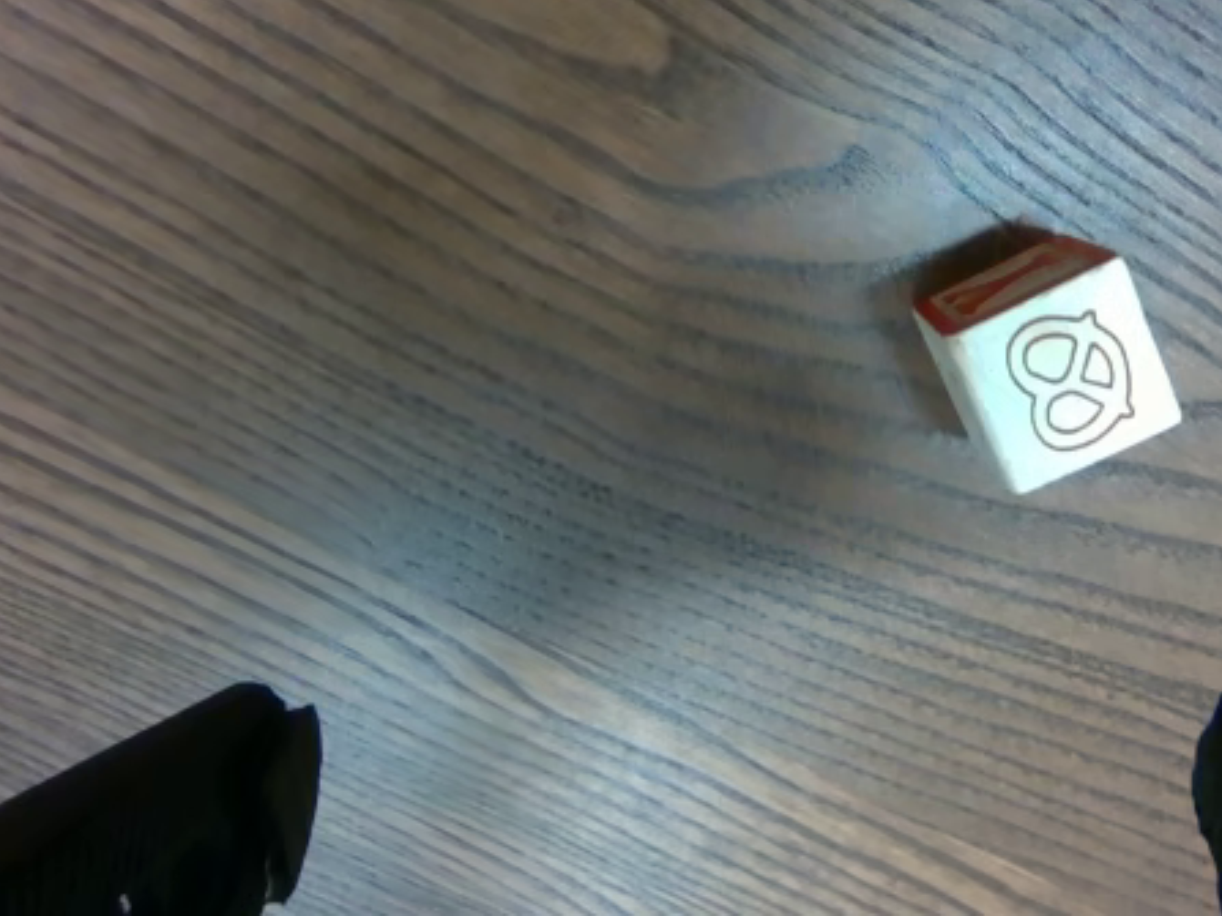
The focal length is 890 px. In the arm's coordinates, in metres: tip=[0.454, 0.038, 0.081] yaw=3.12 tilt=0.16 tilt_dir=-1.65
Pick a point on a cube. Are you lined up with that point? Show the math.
Cube: at (1034, 332)
Going straight down, the gripper lands at: (717, 470)
Offset right in the picture ≈ 0.049 m
Offset up in the picture ≈ 0.034 m
Picture right, in the arm's axes = (cos(yaw), sin(yaw)) = (cos(3.12), sin(3.12)) = (-1.000, 0.022)
Picture up, in the arm's axes = (-sin(yaw), cos(yaw)) = (-0.022, -1.000)
Move = offset right · picture right + offset up · picture up = 0.049 · (-1.000, 0.022) + 0.034 · (-0.022, -1.000) = (-0.050, -0.033) m
Target = tip + move = (0.454, 0.038) + (-0.050, -0.033) = (0.404, 0.005) m
Length of the move = √((-0.050)² + (-0.033)²) = 0.060 m
Lined up (within 0.02 m)? 0.060 ≥ 0.02, so no
